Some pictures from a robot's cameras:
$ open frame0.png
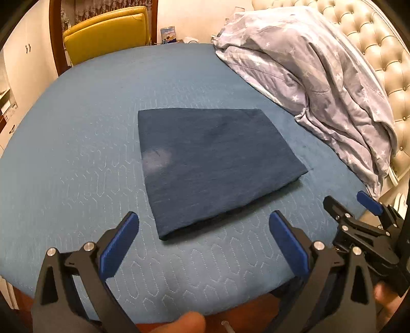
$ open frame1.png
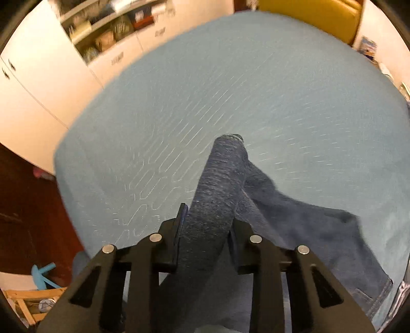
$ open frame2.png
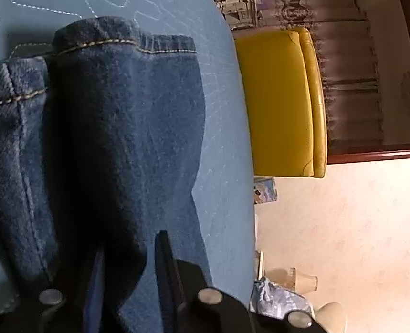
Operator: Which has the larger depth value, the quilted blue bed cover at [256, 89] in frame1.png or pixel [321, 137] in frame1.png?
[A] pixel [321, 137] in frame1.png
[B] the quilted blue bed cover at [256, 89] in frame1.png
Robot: B
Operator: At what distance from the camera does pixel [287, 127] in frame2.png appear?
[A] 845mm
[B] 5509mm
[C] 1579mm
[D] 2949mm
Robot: C
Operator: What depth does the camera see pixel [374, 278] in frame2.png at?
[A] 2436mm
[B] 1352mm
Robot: A
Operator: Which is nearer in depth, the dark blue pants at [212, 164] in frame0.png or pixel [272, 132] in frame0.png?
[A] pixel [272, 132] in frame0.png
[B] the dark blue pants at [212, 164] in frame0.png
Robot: B
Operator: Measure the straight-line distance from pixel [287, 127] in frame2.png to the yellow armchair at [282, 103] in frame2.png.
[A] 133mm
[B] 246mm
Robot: A
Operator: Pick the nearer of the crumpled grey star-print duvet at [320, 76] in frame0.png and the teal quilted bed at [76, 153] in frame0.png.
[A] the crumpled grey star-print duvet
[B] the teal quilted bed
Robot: B
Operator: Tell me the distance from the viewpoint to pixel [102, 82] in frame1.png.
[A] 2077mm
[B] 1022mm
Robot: B
